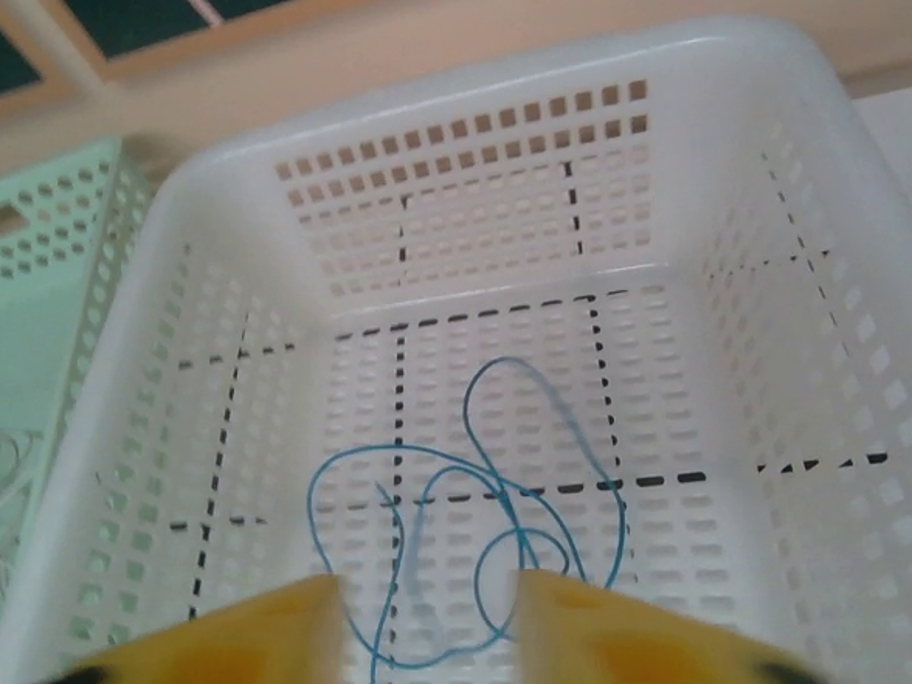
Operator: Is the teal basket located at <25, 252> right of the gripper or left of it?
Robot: left
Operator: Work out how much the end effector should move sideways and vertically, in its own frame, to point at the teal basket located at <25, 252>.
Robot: 27.1 cm to the left; 3.5 cm down
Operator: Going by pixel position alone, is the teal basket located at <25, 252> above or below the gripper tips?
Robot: above
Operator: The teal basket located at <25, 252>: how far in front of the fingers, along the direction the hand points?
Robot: 34.1 cm
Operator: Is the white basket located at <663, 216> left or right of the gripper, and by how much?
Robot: 10.9 cm to the right
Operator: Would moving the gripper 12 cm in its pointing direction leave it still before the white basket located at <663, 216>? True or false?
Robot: true
